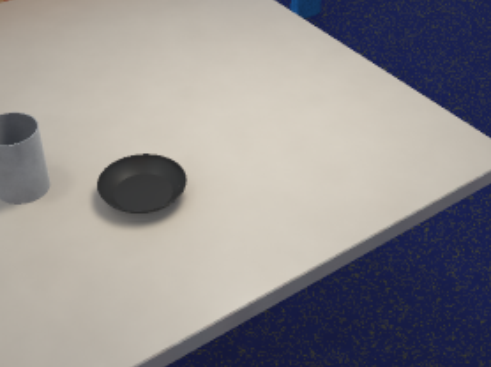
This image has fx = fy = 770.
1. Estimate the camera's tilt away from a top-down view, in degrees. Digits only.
50
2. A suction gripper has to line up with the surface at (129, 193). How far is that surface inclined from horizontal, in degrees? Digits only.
0
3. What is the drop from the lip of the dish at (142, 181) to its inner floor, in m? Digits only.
0.02
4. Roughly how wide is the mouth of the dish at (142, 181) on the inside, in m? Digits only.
0.12
